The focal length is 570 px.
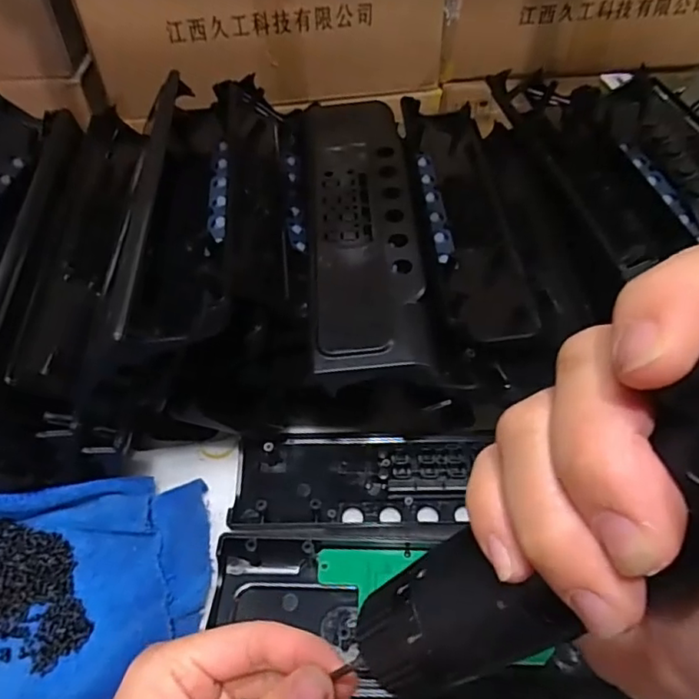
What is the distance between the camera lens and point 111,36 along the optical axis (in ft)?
2.753

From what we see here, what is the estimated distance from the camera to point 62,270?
0.340 metres

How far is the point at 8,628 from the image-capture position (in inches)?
11.56

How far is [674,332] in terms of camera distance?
9.8cm

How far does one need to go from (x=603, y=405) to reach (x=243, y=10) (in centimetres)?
92.4

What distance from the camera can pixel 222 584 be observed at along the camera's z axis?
0.305 m

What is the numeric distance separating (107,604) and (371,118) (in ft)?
1.179

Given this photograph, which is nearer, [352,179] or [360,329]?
[360,329]

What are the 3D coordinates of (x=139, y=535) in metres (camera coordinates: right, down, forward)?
(-0.117, 0.104, 0.317)

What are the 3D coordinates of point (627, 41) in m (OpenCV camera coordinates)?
(0.471, -0.521, 0.964)

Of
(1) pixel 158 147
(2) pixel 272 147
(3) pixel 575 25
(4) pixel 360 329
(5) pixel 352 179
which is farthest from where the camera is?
(3) pixel 575 25

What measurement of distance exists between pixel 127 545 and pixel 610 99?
468 millimetres

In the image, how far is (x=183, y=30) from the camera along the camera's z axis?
0.855 meters

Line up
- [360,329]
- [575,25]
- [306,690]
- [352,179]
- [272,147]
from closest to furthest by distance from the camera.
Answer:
[306,690] < [360,329] < [352,179] < [272,147] < [575,25]

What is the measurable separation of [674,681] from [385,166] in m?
0.324

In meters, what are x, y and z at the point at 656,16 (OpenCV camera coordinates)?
(0.501, -0.544, 0.929)

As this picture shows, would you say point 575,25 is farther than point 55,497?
Yes

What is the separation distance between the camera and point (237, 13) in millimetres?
850

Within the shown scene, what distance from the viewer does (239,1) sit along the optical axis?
2.756 feet

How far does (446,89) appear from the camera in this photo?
989mm

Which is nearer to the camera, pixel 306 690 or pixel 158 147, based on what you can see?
pixel 306 690

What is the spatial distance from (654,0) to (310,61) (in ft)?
1.834

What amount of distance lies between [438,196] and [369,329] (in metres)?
0.156
